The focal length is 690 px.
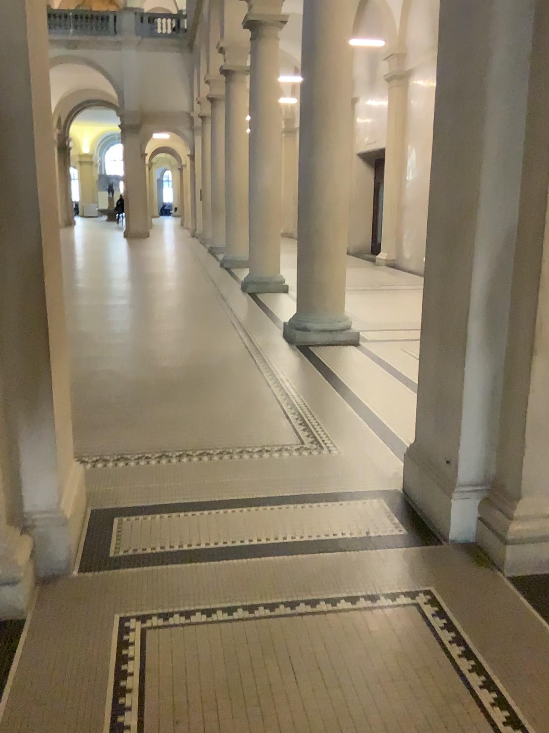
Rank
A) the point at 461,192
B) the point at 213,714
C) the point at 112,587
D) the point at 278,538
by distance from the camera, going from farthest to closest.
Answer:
the point at 278,538, the point at 461,192, the point at 112,587, the point at 213,714

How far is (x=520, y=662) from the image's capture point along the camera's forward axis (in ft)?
7.72

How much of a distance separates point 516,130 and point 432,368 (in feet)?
3.83

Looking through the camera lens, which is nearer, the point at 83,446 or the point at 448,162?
the point at 448,162

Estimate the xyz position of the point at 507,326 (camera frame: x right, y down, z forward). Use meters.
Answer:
(0.97, -0.17, 2.91)

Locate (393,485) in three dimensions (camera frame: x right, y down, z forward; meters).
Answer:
(0.65, 0.65, 3.79)

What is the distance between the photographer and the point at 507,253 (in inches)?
112

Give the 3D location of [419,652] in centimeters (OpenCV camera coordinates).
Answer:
(49, 97, 239)

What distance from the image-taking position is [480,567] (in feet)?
9.78

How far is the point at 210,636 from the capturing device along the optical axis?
2481mm

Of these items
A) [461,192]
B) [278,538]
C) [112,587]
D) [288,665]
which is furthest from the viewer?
[278,538]

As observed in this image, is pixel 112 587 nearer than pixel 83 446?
Yes

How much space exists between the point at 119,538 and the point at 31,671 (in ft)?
3.08

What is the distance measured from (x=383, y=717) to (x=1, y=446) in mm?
1629

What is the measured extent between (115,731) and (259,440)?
8.03 ft

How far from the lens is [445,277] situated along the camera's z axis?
322 cm

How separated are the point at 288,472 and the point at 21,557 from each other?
5.50 ft

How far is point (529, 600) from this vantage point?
2725 mm

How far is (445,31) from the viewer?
10.2ft

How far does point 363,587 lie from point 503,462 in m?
0.81

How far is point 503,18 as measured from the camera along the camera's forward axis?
2.68 meters

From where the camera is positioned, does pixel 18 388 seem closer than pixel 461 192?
Yes

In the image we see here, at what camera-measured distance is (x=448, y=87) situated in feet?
10.1
